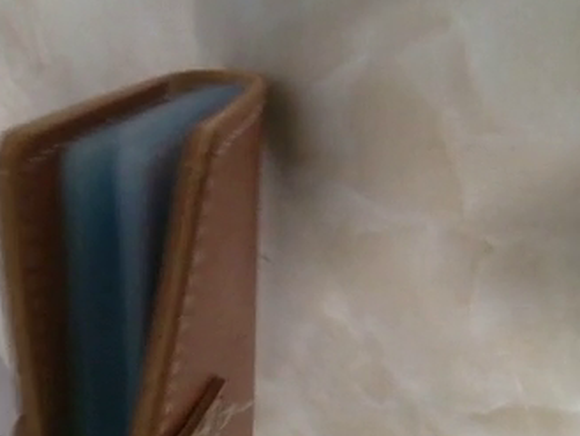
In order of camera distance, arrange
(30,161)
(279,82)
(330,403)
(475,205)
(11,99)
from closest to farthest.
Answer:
(30,161)
(475,205)
(279,82)
(330,403)
(11,99)

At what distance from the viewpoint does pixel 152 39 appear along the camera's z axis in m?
0.159

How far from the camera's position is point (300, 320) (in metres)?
0.164

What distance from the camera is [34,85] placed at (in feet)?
0.758

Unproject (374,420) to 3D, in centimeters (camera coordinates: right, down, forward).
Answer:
(1.9, 4.7, 15.9)

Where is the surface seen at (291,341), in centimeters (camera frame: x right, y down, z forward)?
(0.0, 3.1, 17.2)

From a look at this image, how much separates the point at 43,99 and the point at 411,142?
0.157 m

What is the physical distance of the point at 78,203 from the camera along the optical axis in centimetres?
8.8

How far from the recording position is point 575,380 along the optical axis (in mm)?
109

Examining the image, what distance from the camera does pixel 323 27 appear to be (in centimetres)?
11.6

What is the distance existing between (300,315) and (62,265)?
83 mm

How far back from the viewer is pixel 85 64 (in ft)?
0.629

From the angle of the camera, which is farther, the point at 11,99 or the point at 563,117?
the point at 11,99

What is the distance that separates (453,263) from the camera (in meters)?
0.117

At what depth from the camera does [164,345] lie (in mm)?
91

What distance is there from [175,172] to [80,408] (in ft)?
0.113

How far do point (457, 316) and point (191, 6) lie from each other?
0.079 metres

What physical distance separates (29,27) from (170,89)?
11.2 cm

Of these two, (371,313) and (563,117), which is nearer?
(563,117)

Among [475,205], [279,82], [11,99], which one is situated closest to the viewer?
[475,205]

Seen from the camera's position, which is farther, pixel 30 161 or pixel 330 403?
pixel 330 403

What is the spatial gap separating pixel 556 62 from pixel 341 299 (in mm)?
71

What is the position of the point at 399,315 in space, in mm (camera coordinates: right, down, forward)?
(20, 19, 135)
